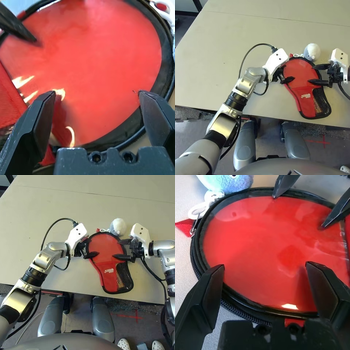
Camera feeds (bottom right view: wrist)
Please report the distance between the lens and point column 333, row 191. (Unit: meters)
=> Roughly 0.252 meters.
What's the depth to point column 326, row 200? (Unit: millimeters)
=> 199 millimeters.
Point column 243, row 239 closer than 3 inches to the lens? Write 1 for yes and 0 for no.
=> 0
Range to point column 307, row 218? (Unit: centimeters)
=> 18.1 centimeters.
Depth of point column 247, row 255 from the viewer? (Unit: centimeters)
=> It's roughly 14.4 centimeters from the lens.
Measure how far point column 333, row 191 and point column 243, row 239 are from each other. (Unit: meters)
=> About 0.198 meters.
